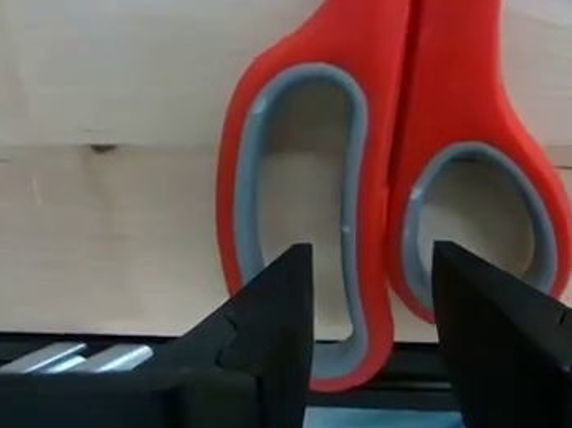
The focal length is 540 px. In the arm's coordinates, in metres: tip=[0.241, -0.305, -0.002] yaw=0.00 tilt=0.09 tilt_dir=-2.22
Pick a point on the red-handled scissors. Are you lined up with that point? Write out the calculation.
Red-handled scissors: pixel (445, 123)
Going straight down, the gripper lands at: (381, 254)
Error right in the image ≈ 0.011 m
Error up in the image ≈ 0.028 m
Image right, in the arm's axes = (cos(yaw), sin(yaw)) = (cos(0.00), sin(0.00)) = (1.000, 0.000)
Image up, in the arm's axes = (-sin(yaw), cos(yaw)) = (0.000, 1.000)
Move = error right × image right + error up × image up = 0.011 × (1.000, 0.000) + 0.028 × (0.000, 1.000) = (0.011, 0.028) m
Target = tip + move = (0.241, -0.305) + (0.011, 0.028) = (0.252, -0.277) m
Distance to move = √(0.011² + 0.028²) = 0.030 m
Lined up (within 0.02 m)? 0.030 ≥ 0.02, so no
